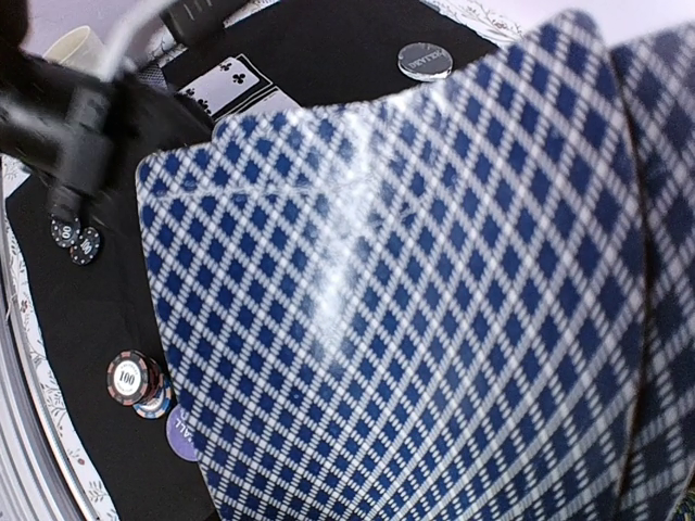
[INFO] real distance the point at (99, 227) to the point at (155, 483): 24.5 cm
[INFO] real distance the point at (108, 160) to the point at (77, 304): 23.4 cm
[INFO] real distance the point at (328, 72) to the point at (53, 379): 41.9 cm
[INFO] distance from camera to the point at (53, 379): 25.9 cm
[INFO] depth to the point at (77, 304): 28.2 cm
[INFO] distance from camera to the point at (99, 227): 31.2 cm
[INFO] depth at the point at (328, 72): 36.4 cm
